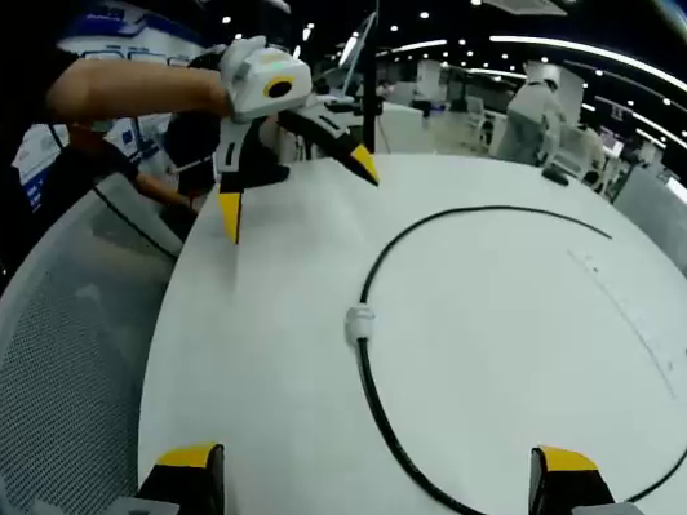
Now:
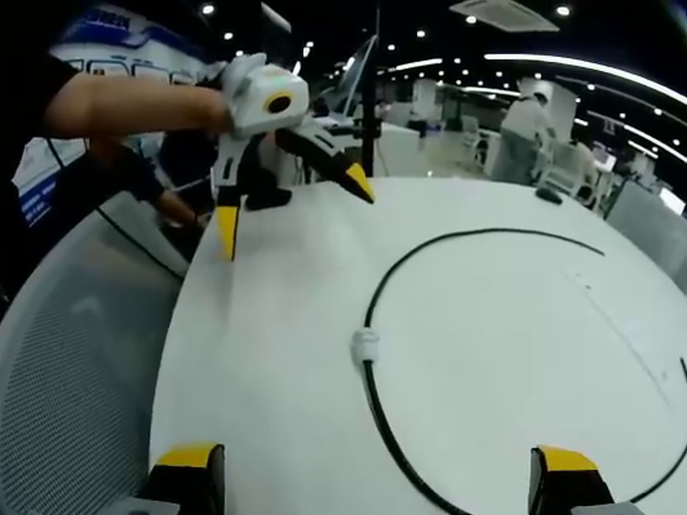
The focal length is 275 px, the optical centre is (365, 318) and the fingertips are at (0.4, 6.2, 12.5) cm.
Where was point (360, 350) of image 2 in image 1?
[355, 328]
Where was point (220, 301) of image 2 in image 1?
[219, 276]
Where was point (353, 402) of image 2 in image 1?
[347, 381]
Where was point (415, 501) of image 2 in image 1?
[409, 490]
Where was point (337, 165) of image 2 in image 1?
[342, 146]
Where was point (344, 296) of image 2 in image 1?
[342, 272]
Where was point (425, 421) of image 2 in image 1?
[421, 404]
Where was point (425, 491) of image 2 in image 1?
[419, 479]
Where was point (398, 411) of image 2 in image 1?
[393, 392]
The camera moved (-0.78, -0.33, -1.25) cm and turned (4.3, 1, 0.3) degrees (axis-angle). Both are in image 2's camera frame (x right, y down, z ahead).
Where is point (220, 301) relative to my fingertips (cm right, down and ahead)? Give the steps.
Same point in image 1: (219, 276)
Lens distortion: too large to triangulate
Depth by eye ≈ 30.0 cm
Right of the camera ≈ -17.6 cm
Down from the camera ≈ -2.1 cm
From the fingertips = (right, down, depth) - fingertips = (-17.6, -2.1, 30.0) - (0.4, 6.2, 12.5) = (-18.0, -8.3, 17.5) cm
Between the fingers? no
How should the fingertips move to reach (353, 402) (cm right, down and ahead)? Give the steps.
Same point in image 1: (347, 381)
Lens distortion: small
With the camera's turn undone = (347, 381) rotated by (-4.3, -1, -0.3) degrees = (342, 403)
Disparity in x = 342 - 353 = -11 px
Pixels from centre = 342 - 365 = -23 px
Depth = (focal length * move right - pixels from centre * move ahead) / disparity = (275 * (-0.78) - (-23) * (-1.25)) / (-11) = (-214.5 - 28.75) / (-11) = -243.25 / (-11) = 22.1 cm
Right of the camera ≈ -1.0 cm
Down from the camera ≈ 6.9 cm
From the fingertips = (right, down, depth) - fingertips = (-1.0, 6.9, 22.1) - (0.4, 6.2, 12.5) = (-1.4, 0.7, 9.6) cm
Between the fingers? no
